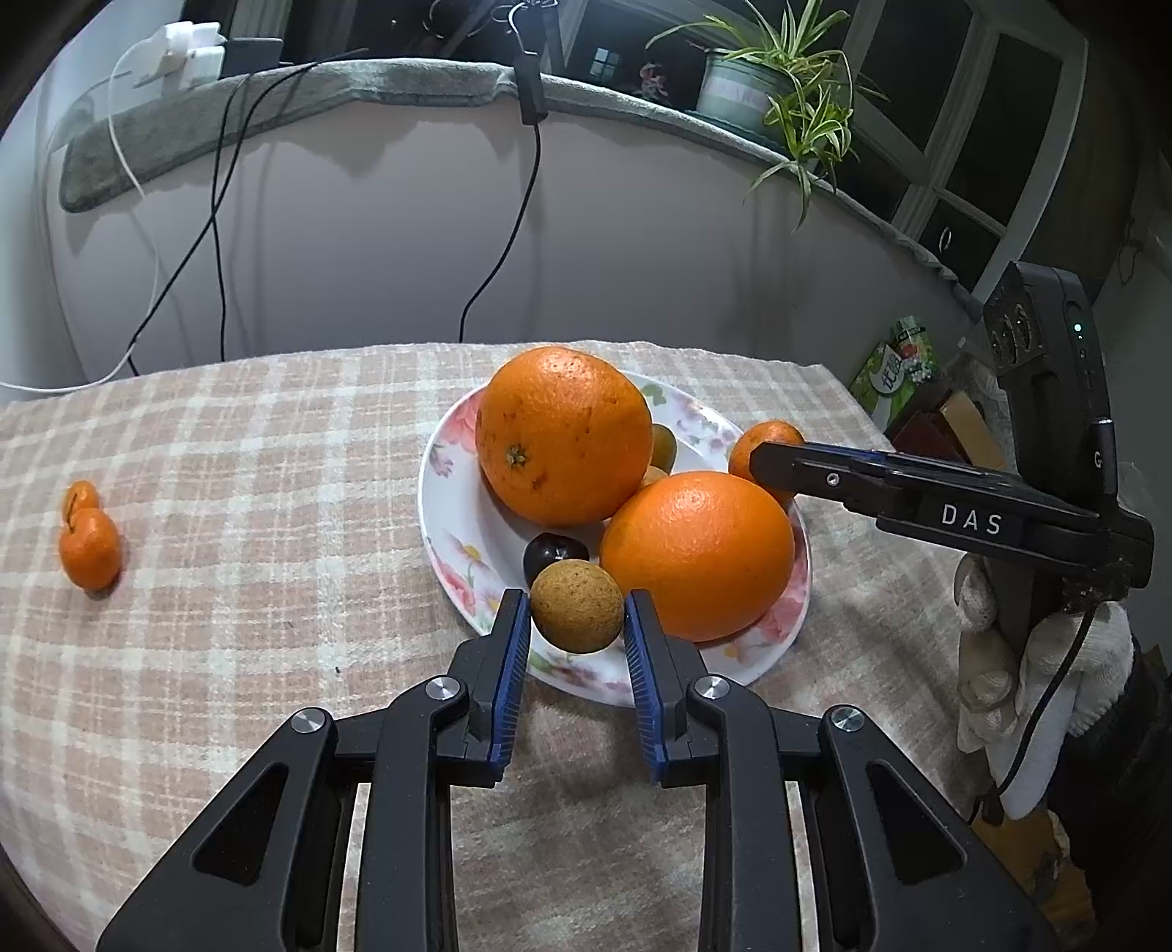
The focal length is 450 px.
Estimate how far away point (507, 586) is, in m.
0.16
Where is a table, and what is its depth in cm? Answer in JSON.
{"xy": [256, 454], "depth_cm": 18.6}
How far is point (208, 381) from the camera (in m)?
0.20
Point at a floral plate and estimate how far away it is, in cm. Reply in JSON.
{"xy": [439, 469], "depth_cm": 17.2}
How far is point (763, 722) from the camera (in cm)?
6.6
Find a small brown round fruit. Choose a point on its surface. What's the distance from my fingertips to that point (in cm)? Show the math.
Where the fingertips would meet: at (577, 604), depth ≈ 13.1 cm
Small brown round fruit: at (576, 604), depth ≈ 11.2 cm
Forward = object depth - fingertip depth = 11.2 - 13.1 = -1.9 cm
Right of the fingertips ≈ 0.0 cm
Down from the fingertips ≈ -0.5 cm
Distance = sqrt(forward^2 + right^2 + down^2) = sqrt((-1.9)^2 + 0.0^2 + (-0.5)^2) = 2.0 cm
